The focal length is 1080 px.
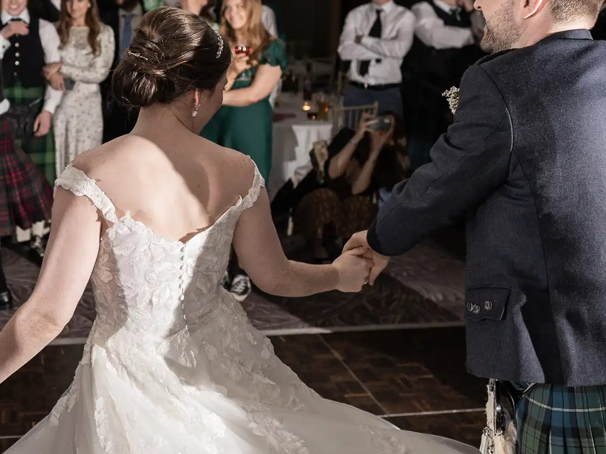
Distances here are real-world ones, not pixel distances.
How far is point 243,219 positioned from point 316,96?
14.8 feet

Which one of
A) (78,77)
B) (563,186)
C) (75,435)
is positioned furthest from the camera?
(78,77)

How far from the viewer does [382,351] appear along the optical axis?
4.62 m

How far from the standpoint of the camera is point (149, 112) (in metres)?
2.16

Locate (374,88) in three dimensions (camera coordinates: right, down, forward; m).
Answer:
(0.44, -0.84, 6.59)

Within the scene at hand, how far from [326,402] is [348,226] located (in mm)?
3688

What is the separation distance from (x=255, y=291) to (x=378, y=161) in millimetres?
1101

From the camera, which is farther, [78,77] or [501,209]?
[78,77]

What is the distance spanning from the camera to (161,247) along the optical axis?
2.13 metres

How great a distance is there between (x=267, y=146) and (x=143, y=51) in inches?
138

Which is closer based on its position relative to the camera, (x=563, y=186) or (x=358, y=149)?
(x=563, y=186)

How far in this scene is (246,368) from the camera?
2300 mm

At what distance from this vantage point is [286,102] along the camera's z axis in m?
7.16

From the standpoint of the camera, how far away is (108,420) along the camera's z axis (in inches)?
82.6

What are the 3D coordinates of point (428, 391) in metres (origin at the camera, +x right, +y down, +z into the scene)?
(0.47, 0.63, 4.13)

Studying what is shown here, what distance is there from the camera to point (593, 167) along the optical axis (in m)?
1.82

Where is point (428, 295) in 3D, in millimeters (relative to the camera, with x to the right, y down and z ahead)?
(638, 352, 5546)

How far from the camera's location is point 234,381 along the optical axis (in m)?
2.25

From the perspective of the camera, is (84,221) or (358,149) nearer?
(84,221)

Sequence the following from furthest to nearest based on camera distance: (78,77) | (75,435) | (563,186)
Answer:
(78,77)
(75,435)
(563,186)

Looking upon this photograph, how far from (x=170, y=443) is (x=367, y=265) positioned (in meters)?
0.70

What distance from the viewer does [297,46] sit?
8.21 metres

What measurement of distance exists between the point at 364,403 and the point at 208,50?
214 centimetres
